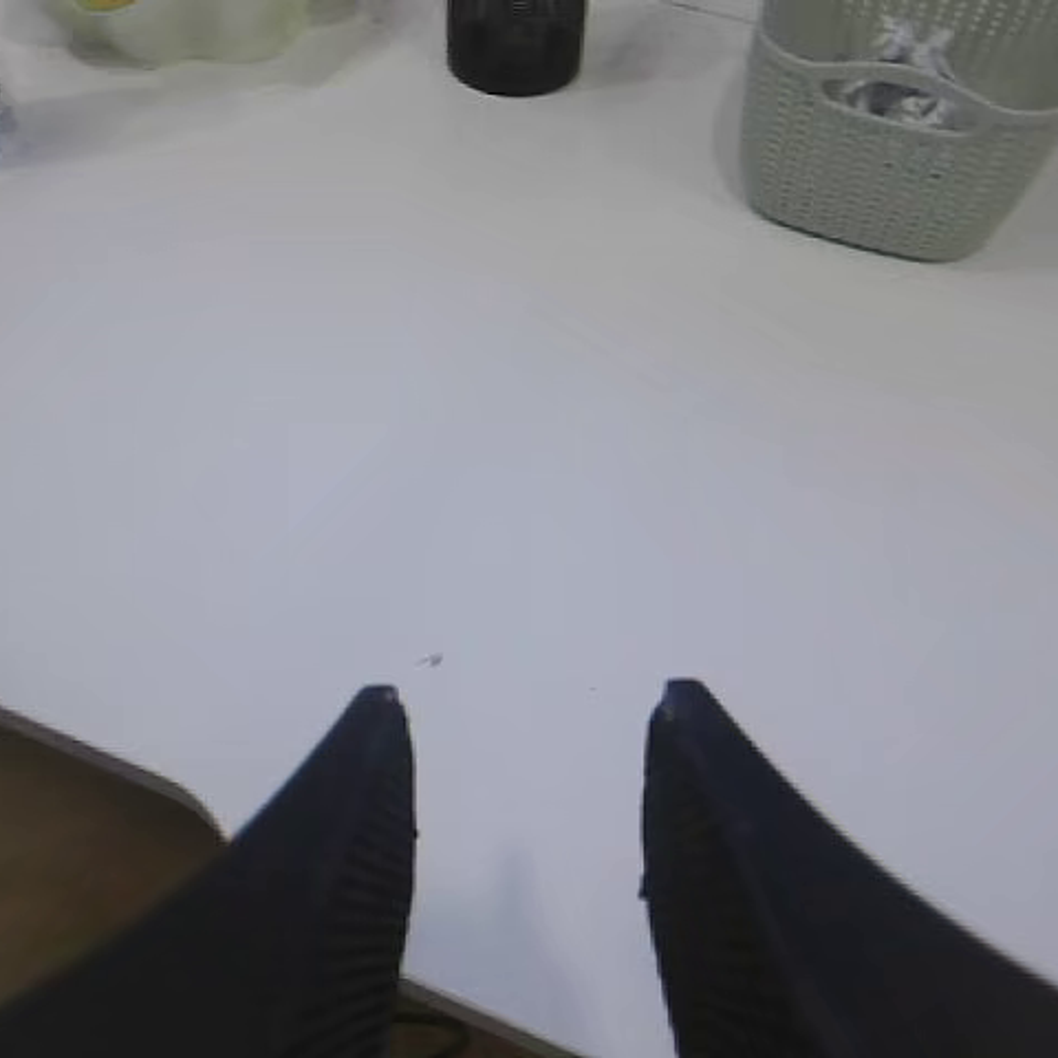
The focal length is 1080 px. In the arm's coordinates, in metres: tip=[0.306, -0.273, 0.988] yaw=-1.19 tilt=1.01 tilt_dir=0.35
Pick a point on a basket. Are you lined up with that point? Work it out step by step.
Basket: at (904, 133)
Going straight down, the gripper lands at: (472, 1013)
Offset right in the picture ≈ 0.184 m
Offset up in the picture ≈ 0.343 m
Picture right, in the arm's axes = (cos(yaw), sin(yaw)) = (cos(-1.19), sin(-1.19)) = (0.372, -0.928)
Picture up, in the arm's axes = (-sin(yaw), cos(yaw)) = (0.928, 0.372)
Move = offset right · picture right + offset up · picture up = 0.184 · (0.372, -0.928) + 0.343 · (0.928, 0.372) = (0.387, -0.043) m
New position = tip + move = (0.306, -0.273) + (0.387, -0.043) = (0.693, -0.316) m
Length of the move = √(0.387² + (-0.043)²) = 0.389 m
Lined up (within 0.02 m)? 0.389 ≥ 0.02, so no
